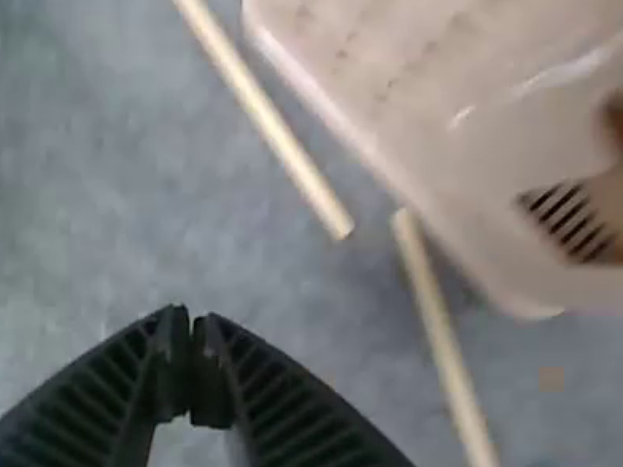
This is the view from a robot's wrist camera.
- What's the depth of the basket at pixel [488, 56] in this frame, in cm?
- That's 13.0 cm.
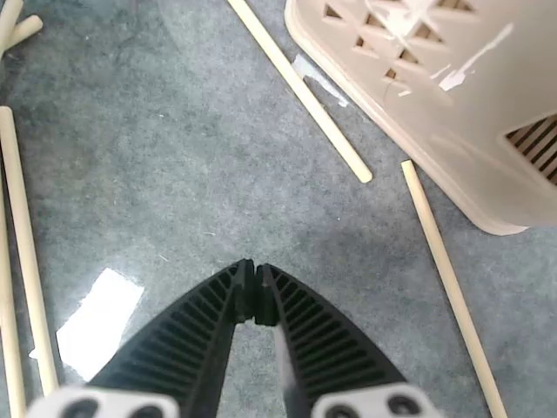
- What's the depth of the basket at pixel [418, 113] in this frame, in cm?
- That's 14.4 cm.
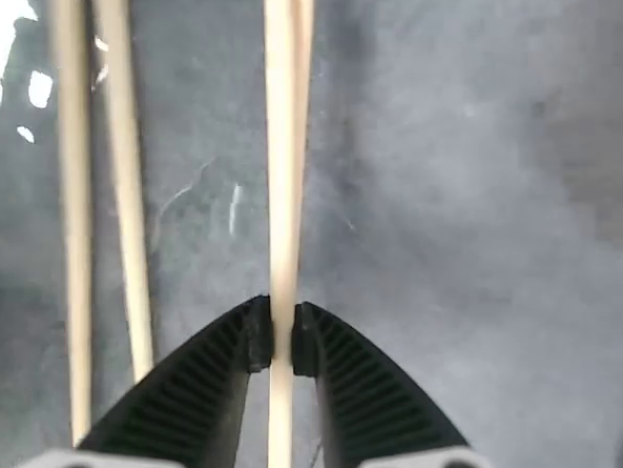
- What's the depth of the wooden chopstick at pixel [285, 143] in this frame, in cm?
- That's 11.6 cm.
